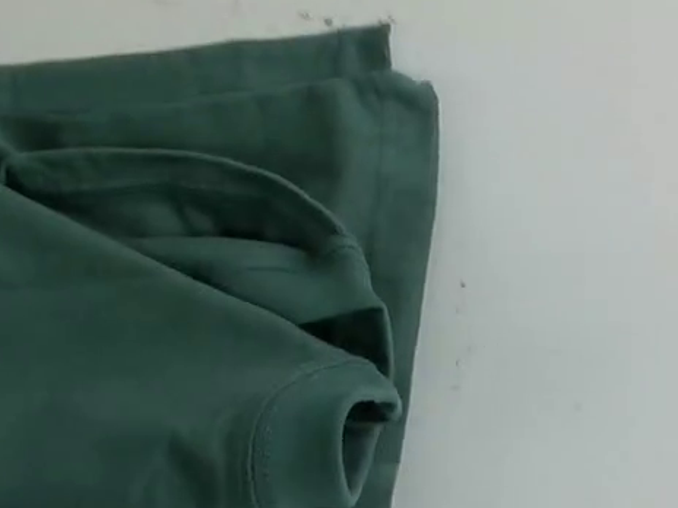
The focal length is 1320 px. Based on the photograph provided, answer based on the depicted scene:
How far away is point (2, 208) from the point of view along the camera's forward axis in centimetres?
46.1

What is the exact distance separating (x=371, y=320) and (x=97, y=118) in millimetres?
163

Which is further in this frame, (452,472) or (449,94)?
(449,94)

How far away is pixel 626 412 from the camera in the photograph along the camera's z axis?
443 millimetres

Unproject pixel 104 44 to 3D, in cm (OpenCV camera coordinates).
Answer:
(-9.5, -8.4, 55.6)

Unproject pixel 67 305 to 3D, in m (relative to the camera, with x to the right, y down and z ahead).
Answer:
(-0.089, 0.017, 0.440)

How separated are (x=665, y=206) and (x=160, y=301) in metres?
0.19

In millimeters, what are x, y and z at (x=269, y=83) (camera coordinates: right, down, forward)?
(-27, -66, 525)

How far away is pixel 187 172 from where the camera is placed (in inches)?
18.34

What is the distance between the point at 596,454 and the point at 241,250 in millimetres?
138

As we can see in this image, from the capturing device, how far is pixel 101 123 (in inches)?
20.68

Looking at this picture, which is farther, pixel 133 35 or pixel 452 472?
pixel 133 35

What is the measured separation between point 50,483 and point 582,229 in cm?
21.3

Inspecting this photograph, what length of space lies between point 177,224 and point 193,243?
0.02 m

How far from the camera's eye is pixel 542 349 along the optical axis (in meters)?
0.46

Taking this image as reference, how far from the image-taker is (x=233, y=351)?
1.349ft

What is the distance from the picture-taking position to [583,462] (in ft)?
1.43

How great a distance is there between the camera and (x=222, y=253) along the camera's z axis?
447mm

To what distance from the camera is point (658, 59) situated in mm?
515

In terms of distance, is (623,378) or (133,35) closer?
(623,378)

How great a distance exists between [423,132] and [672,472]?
0.511 feet
